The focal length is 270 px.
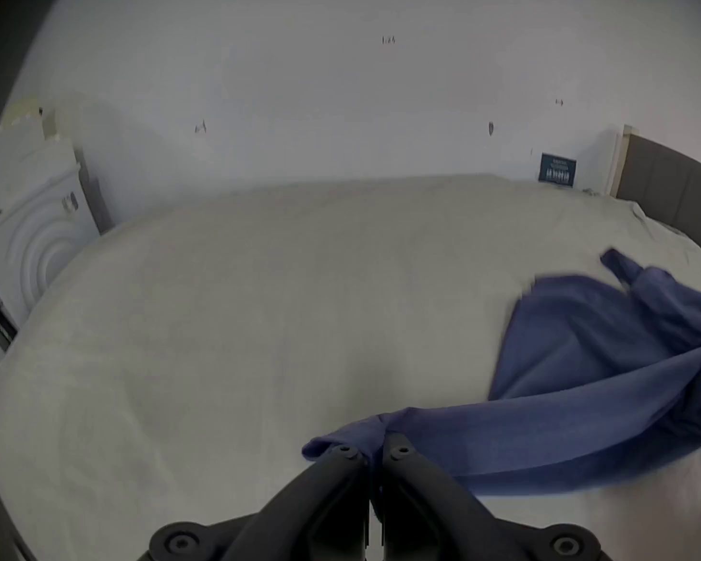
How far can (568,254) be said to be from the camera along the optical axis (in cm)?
36.4

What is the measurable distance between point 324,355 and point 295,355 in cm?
2.8

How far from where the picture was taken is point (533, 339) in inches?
8.88

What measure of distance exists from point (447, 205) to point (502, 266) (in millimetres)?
252

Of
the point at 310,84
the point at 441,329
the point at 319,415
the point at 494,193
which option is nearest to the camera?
the point at 319,415

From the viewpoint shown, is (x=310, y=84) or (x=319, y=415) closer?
(x=319, y=415)

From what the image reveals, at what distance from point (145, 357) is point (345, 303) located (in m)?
0.252

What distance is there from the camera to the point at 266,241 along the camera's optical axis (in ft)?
1.502

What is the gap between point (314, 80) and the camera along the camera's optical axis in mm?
710

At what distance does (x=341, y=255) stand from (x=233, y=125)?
744 millimetres

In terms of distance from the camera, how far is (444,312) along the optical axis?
0.277 m

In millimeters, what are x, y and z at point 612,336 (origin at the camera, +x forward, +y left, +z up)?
(202, -290, -52)

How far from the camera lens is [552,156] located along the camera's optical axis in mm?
765

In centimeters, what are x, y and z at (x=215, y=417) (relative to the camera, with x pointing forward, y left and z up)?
(19.7, 11.9, -11.3)

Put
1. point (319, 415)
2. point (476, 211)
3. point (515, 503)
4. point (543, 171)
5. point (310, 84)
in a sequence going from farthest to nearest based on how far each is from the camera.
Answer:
point (543, 171), point (310, 84), point (476, 211), point (319, 415), point (515, 503)

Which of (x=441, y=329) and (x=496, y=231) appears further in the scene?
(x=496, y=231)

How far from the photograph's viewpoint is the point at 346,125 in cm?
79.2

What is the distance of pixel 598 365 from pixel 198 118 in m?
1.175

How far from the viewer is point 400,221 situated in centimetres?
48.2

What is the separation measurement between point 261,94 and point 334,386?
911 mm

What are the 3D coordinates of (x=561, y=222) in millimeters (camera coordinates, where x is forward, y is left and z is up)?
(475, -458, 145)

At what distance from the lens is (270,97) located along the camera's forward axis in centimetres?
74.0
